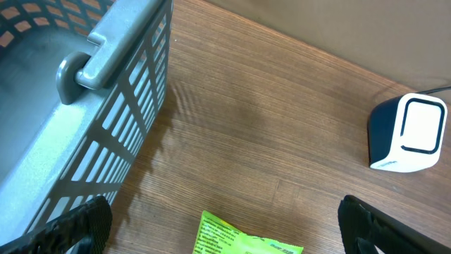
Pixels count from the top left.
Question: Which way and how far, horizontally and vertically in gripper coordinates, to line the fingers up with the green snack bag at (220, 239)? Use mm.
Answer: Left by 8 millimetres / down by 199 millimetres.

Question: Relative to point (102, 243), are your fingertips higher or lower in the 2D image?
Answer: Higher.

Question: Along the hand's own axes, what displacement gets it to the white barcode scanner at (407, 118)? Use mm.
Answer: Right by 286 millimetres / down by 73 millimetres / forward by 257 millimetres.

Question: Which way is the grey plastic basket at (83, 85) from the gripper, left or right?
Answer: Left.

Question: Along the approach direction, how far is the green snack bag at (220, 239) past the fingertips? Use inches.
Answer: 5.5 inches.

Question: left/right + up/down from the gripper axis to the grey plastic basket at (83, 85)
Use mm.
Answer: Left by 75 millimetres / up by 39 millimetres.

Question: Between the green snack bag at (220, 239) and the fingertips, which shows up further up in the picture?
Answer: The fingertips.

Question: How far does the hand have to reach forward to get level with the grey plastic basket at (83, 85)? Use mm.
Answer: 46 millimetres.

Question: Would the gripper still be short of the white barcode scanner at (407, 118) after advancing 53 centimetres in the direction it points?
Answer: No.

